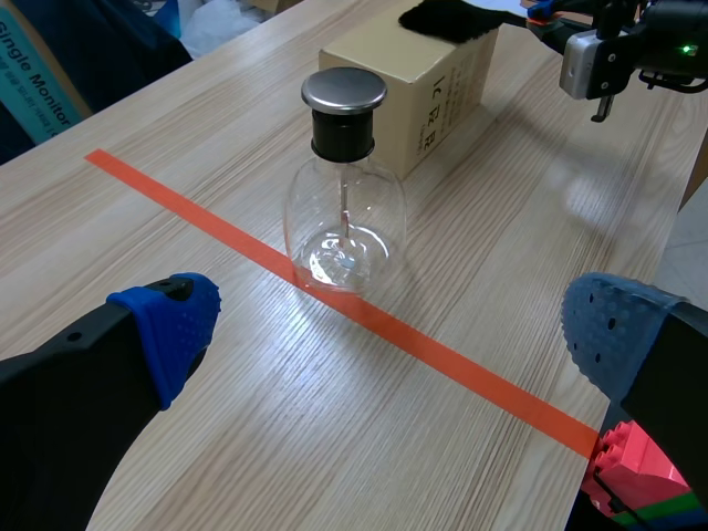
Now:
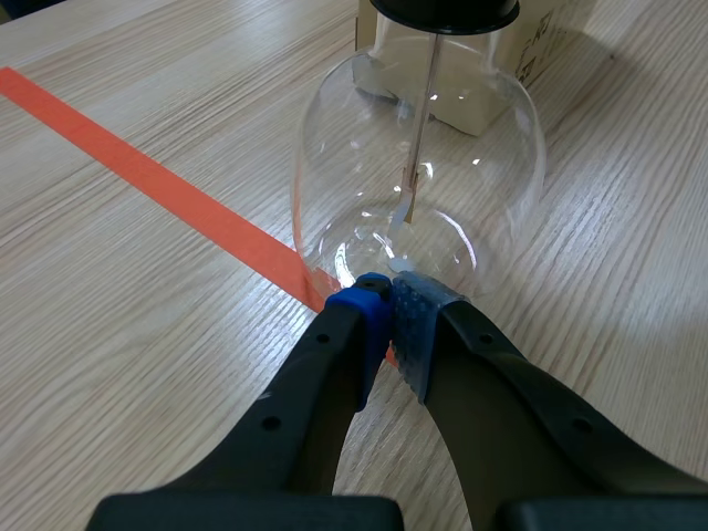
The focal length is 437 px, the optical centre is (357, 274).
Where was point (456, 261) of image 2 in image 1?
[379, 258]
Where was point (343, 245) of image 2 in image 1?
[314, 252]
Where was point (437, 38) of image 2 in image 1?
[337, 164]
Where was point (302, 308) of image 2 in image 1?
[292, 287]
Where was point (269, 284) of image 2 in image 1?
[273, 276]
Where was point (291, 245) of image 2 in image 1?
[285, 253]
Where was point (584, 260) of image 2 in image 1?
[454, 254]
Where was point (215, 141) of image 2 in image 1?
[237, 192]
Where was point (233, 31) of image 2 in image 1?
[243, 114]
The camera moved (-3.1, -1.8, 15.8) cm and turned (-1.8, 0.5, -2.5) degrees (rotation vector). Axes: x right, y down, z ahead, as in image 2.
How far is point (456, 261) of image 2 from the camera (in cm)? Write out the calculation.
In image 1: (379, 258)
Lens distortion: small
Corrected for the turn = (379, 258) rotated by (1.8, -0.5, 2.5) degrees = (376, 245)
Parallax in x = 376 - 456 = -80 px
Pixels from centre = 376 - 357 = 19 px
Depth = (focal length × move right - pixels from centre × move ahead) / parallax = (437 × (-3.1) - 19 × 15.8) / (-80) = (-1354.7 - 300.2) / (-80) = -1654.9 / (-80) = 20.7 cm
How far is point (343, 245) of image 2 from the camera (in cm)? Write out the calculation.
In image 1: (314, 252)
Lens distortion: small
Corrected for the turn = (314, 252) rotated by (1.8, -0.5, 2.5) degrees = (311, 236)
Parallax in x = 311 - 343 = -32 px
Pixels from centre = 311 - 357 = -46 px
Depth = (focal length × move right - pixels from centre × move ahead) / parallax = (437 × (-3.1) - (-46) × 15.8) / (-32) = (-1354.7 - (-726.8)) / (-32) = -627.9 / (-32) = 19.6 cm
